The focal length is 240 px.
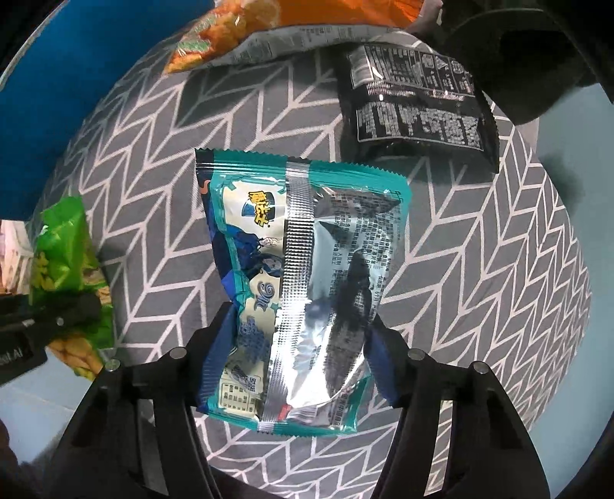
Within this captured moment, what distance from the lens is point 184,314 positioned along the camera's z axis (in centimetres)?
16.8

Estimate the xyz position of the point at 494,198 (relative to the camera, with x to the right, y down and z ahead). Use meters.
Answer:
(0.185, -0.048, 0.161)

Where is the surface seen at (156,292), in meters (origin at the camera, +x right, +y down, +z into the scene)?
(-0.116, 0.035, 0.169)

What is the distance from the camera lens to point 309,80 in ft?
0.535

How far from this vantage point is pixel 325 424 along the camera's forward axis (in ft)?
0.326

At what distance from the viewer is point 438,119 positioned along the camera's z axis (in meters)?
0.134

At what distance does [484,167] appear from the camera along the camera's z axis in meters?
0.161

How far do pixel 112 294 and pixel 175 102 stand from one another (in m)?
0.188

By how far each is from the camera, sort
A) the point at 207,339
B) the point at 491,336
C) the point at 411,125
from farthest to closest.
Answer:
the point at 491,336
the point at 411,125
the point at 207,339

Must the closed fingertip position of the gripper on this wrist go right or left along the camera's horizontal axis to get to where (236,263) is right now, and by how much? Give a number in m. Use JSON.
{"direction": "left", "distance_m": 0.028}

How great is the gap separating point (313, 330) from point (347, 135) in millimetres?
141

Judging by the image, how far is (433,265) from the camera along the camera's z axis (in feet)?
0.537

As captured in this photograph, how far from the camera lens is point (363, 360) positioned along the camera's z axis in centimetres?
10.3

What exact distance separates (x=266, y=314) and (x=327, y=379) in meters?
0.044

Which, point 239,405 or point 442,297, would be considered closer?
point 239,405

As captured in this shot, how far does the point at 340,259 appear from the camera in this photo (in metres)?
0.094

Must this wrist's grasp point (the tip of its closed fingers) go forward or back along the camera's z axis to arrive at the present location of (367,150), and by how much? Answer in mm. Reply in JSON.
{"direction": "forward", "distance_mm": 26}

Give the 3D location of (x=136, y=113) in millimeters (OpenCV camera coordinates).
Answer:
(-162, -138, 169)

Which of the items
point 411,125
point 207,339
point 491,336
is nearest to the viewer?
point 207,339

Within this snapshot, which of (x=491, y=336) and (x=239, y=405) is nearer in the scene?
(x=239, y=405)

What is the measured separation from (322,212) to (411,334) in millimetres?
134

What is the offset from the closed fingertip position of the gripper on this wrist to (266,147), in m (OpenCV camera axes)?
(-0.024, -0.113, 0.035)

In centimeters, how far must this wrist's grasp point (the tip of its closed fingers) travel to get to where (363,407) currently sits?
12.2

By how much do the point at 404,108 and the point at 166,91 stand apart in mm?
213

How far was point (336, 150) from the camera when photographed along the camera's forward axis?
0.534 feet

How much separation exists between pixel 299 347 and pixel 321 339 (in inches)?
0.41

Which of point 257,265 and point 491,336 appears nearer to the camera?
point 257,265
